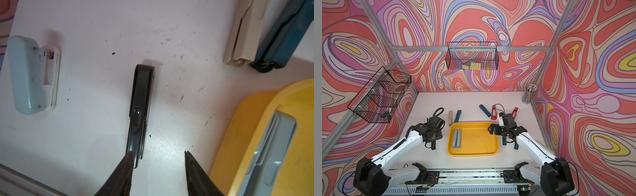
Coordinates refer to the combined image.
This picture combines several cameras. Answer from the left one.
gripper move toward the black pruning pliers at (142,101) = Left by 0.02 m; up by 0.01 m; forward by 0.07 m
